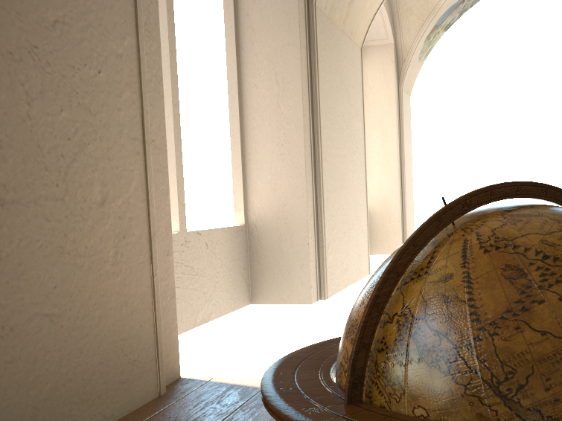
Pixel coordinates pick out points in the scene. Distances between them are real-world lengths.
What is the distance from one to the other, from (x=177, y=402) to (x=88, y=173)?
5.80ft

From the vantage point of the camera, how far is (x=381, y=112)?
54.5ft

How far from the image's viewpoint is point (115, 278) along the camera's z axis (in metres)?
4.50

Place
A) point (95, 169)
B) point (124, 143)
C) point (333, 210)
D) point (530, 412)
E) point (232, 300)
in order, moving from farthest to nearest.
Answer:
1. point (333, 210)
2. point (232, 300)
3. point (124, 143)
4. point (95, 169)
5. point (530, 412)

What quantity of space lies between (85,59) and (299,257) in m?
5.29

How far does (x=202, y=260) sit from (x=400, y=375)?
6.78m

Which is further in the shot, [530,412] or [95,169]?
[95,169]

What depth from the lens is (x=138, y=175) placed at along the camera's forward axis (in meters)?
4.85

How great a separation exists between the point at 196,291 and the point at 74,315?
378 centimetres

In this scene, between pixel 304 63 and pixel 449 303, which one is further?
pixel 304 63

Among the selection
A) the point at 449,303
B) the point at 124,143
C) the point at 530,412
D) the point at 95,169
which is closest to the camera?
the point at 530,412

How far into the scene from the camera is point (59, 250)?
3.98 metres

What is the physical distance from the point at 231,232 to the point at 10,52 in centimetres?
535

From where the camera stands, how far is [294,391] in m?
1.49

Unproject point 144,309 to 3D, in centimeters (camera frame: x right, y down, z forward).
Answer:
(-100, 72, 482)

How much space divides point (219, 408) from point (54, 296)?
1416mm

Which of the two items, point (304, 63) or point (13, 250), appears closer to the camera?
point (13, 250)

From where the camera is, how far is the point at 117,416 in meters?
4.44

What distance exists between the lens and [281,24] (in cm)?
915

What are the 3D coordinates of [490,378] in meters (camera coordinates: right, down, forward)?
(0.39, 0.32, 1.21)

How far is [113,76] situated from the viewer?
15.2 ft

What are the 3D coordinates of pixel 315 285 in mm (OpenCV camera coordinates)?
(486, 1060, 9294)

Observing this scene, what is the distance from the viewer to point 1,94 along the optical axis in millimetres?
3605
